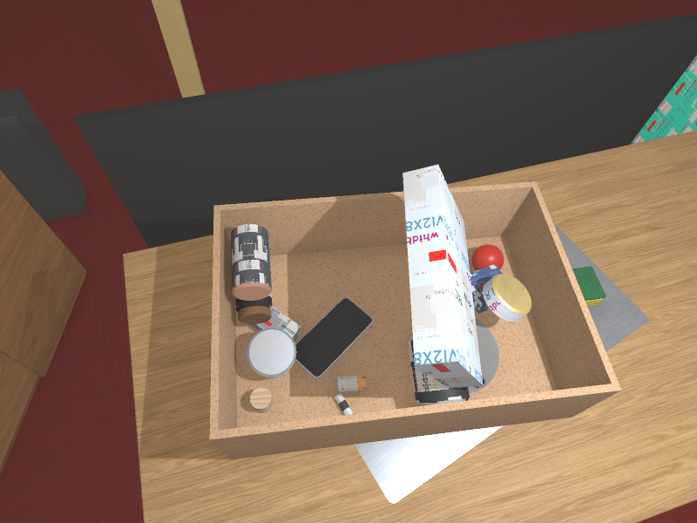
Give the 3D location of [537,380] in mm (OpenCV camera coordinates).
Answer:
(349, 219, 898)

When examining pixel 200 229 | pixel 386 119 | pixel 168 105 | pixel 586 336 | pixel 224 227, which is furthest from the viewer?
pixel 200 229

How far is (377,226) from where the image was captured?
0.966 meters

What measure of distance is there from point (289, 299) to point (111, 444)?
995 millimetres

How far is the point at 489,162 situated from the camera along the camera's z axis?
1442 mm

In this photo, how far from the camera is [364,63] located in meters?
2.534

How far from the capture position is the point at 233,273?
2.667ft

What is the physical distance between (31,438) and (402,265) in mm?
1350

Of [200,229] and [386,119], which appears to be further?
[200,229]

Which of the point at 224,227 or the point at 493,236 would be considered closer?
the point at 224,227

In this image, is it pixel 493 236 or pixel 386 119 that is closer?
pixel 493 236

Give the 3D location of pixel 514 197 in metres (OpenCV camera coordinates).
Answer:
(0.320, -0.123, 0.940)

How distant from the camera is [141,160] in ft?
3.461

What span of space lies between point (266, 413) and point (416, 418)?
0.917ft

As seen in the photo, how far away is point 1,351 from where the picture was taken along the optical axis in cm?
143.0

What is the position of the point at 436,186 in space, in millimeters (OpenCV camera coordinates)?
(125, -107, 691)

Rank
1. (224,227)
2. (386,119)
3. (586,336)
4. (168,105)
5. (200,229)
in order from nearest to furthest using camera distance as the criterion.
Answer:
1. (586,336)
2. (224,227)
3. (168,105)
4. (386,119)
5. (200,229)

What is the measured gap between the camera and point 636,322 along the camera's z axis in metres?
0.970

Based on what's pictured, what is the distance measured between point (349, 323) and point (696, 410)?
2.128ft

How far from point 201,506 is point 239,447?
134 mm

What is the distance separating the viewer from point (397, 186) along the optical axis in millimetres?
1412

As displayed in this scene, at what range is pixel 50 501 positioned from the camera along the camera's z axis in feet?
4.769

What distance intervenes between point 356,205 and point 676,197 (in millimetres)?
791
